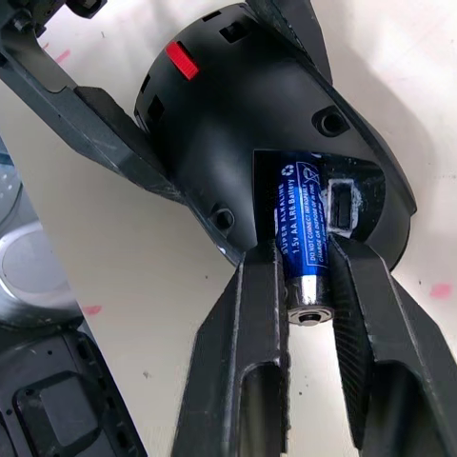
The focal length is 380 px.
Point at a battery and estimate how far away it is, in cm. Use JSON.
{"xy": [300, 226], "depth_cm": 9.8}
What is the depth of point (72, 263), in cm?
16.2
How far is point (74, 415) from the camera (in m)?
0.283
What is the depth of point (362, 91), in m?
0.130
